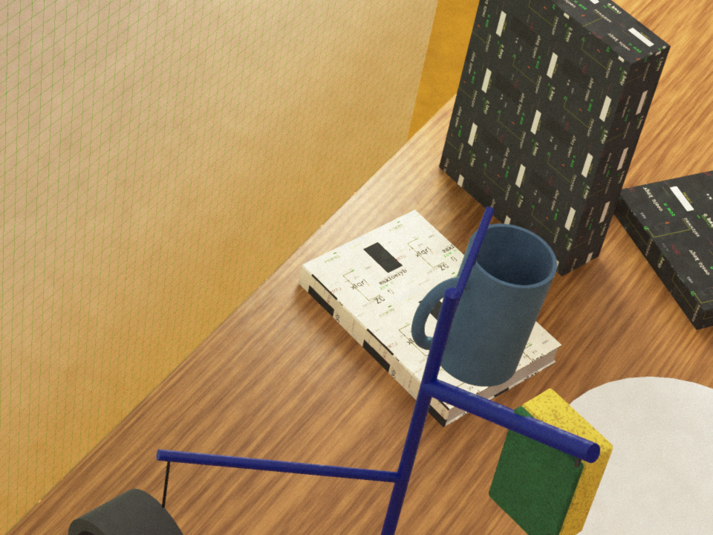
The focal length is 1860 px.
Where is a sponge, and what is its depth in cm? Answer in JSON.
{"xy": [548, 472], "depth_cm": 121.4}
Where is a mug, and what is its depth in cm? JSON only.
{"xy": [492, 305], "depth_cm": 132.4}
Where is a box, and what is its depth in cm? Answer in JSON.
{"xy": [552, 116], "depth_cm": 176.2}
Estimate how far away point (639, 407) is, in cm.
172.4
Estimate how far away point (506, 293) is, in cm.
131.3
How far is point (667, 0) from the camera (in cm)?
220.2
